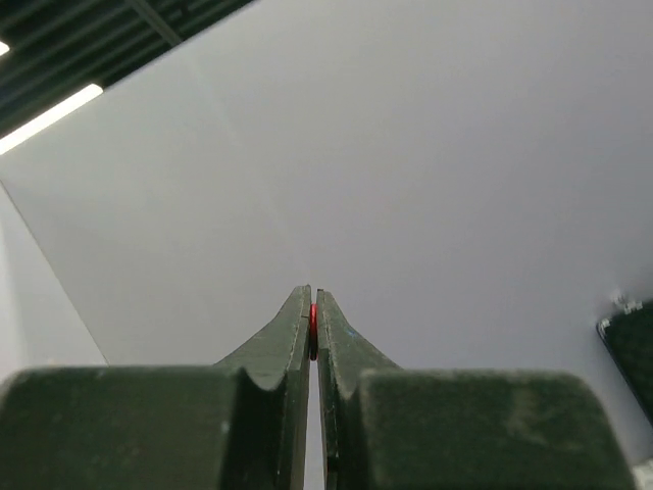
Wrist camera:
**what is distance of point (435, 112) to the camera
I need it in centimeters.**
Close to 64.8 cm.

**how far away is point (71, 354) from the camera in this shot
I need it in centimeters.**
The camera is 62.8 cm from point (71, 354).

**Compute the depth of point (29, 234) in camera coordinates. I need it in centimeters.**
Roughly 68.1 cm from the viewpoint.

**For this image, is point (447, 303) less than 50 cm away from the camera?**
No.

**For this image, determine the depth of point (638, 193). I need it in centimeters.**
Close to 64.4 cm.

**Depth estimate for point (212, 240), please. I need it in centimeters.**
About 68.0 cm from the camera.

**What's the straight distance from point (71, 354) over to point (447, 303) in centimeters?**
My estimate is 61.5 cm.

